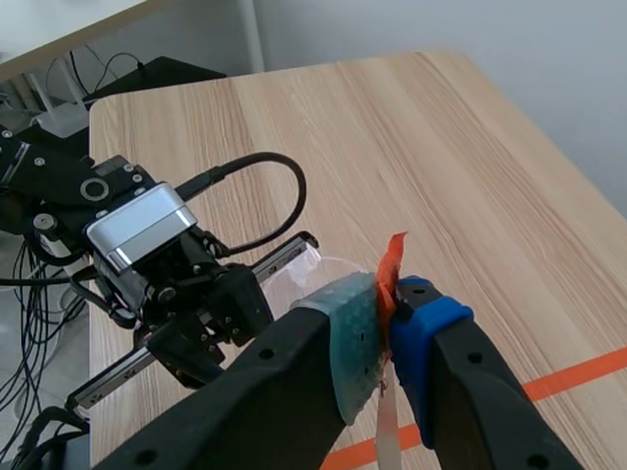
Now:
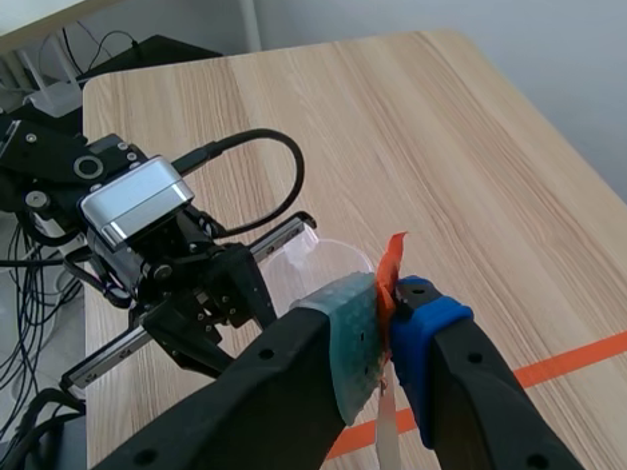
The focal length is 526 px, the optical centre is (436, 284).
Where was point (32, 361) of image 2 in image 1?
[35, 379]
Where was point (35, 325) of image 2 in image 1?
[39, 343]
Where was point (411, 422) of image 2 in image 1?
[413, 436]
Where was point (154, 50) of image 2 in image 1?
[159, 71]
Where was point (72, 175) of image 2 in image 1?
[79, 197]
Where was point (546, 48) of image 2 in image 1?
[544, 66]
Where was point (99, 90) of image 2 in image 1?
[105, 111]
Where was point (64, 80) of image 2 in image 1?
[71, 102]
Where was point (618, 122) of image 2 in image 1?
[617, 138]
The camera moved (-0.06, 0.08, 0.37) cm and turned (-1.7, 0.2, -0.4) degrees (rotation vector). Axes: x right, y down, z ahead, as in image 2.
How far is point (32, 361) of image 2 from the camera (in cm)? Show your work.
Same point in image 1: (35, 379)
Lens distortion: too large to triangulate
Estimated depth ≈ 129.0 cm
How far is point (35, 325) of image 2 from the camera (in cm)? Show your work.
Same point in image 1: (39, 343)
Lens distortion: too large to triangulate
Estimated depth ≈ 135.1 cm
